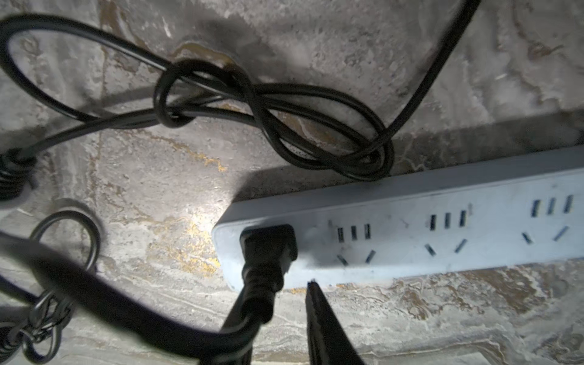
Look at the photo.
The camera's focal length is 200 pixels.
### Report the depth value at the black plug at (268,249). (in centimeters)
9.5 cm from the camera.

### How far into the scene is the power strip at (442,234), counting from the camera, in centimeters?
It's about 10.1 cm away.

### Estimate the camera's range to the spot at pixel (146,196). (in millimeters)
About 132 mm from the camera.

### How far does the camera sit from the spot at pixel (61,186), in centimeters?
The depth is 13.3 cm.

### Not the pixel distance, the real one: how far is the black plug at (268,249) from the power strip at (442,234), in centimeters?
I get 8.6 cm.

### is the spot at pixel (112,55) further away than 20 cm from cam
No

